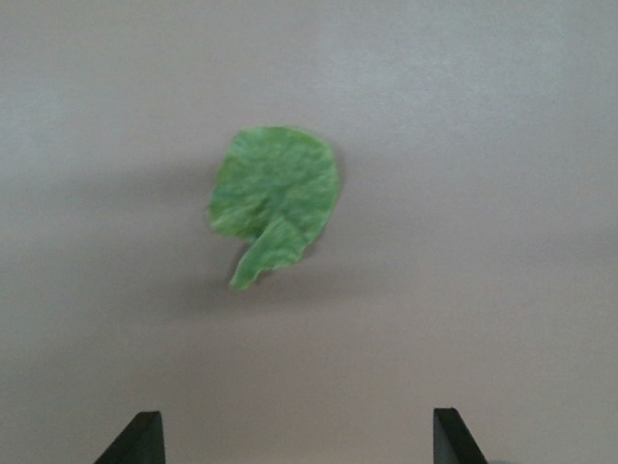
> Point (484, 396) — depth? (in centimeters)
42.9 centimeters
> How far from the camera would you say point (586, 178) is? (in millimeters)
377 millimeters
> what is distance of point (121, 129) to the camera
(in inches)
15.4 inches
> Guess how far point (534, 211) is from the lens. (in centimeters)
38.6 centimeters
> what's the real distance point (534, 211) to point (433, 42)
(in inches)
6.5 inches
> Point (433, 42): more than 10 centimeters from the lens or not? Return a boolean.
true
